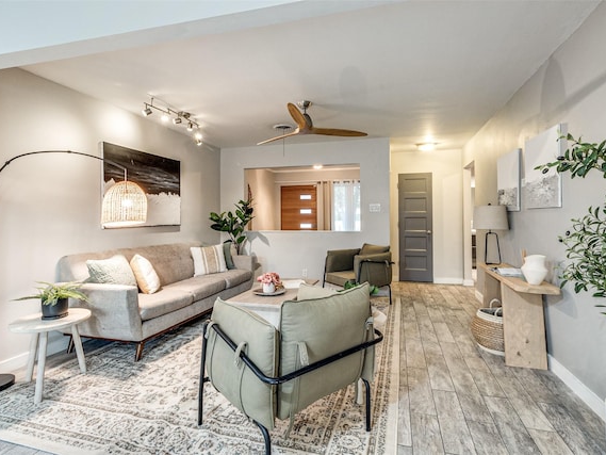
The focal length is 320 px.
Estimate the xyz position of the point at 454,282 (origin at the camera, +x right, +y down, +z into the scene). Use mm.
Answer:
(2827, 1033, 5893)

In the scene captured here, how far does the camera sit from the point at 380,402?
7.02ft

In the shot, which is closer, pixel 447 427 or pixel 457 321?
pixel 447 427

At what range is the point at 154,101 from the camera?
3.53 m

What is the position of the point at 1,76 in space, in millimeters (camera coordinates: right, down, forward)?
(-2443, -1227, 2628)

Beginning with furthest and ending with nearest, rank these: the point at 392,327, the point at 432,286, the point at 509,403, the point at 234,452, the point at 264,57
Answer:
the point at 432,286
the point at 392,327
the point at 264,57
the point at 509,403
the point at 234,452

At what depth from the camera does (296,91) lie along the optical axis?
10.5ft

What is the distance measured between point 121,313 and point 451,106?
3.99 metres

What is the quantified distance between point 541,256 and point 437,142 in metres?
3.42

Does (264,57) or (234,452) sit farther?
(264,57)

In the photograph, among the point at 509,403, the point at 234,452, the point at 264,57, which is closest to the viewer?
the point at 234,452

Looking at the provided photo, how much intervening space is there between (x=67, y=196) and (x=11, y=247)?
678 mm

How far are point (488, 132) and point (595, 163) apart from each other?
3221mm

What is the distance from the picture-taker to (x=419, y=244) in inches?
240

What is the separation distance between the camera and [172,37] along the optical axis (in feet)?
5.60

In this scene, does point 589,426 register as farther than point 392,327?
No

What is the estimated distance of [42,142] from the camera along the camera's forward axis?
293 centimetres

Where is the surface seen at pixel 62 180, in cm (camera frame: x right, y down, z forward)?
(-233, -45, 312)

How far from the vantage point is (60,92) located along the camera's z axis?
10.2ft

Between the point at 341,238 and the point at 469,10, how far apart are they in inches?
150

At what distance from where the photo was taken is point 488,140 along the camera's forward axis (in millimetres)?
4192

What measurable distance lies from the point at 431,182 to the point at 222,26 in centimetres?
529

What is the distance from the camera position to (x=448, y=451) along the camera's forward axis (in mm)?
1672
